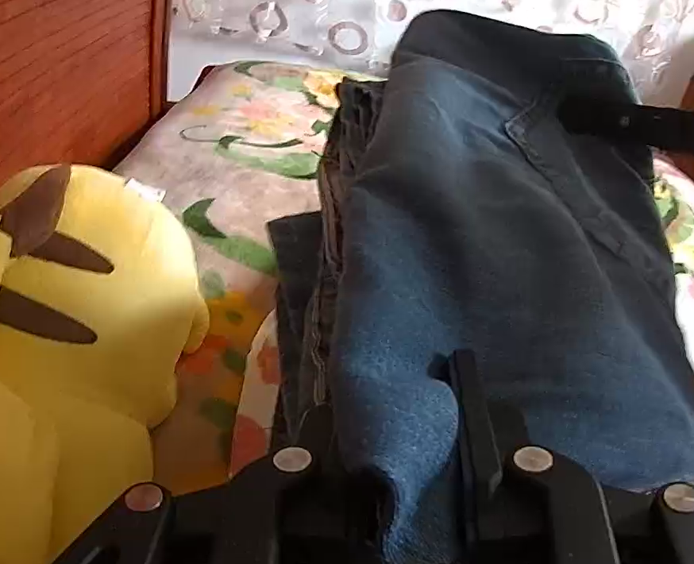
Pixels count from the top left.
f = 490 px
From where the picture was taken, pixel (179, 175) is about 0.681 m away.
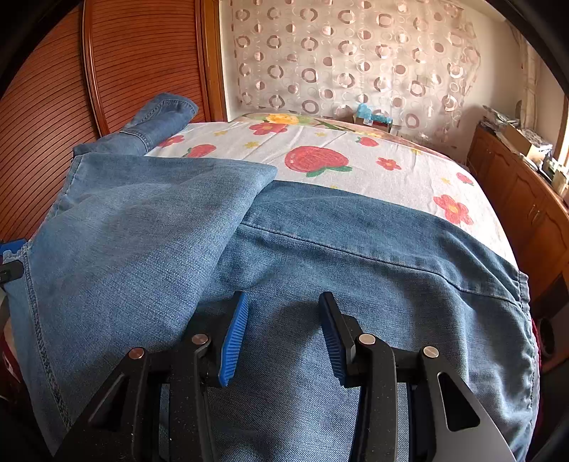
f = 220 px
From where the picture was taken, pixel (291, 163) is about 0.291 m away.
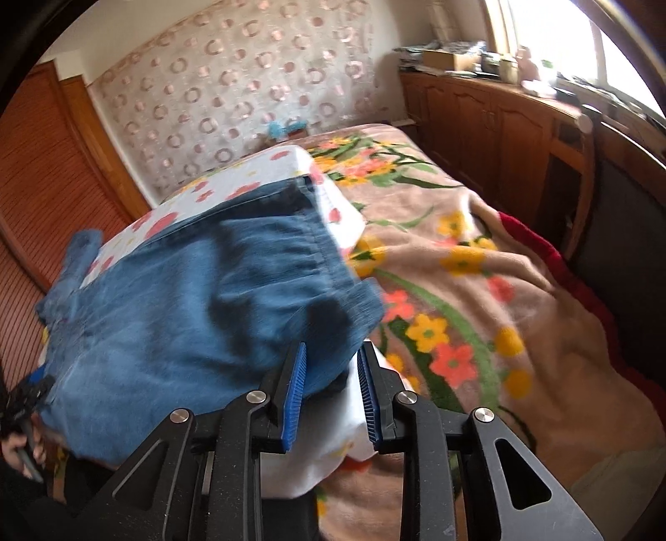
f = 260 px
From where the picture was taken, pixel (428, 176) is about 0.678 m away.
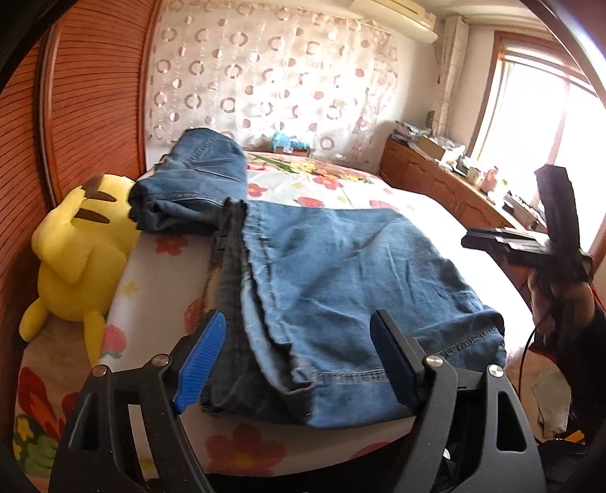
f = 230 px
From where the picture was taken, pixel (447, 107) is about 1.495 m away.
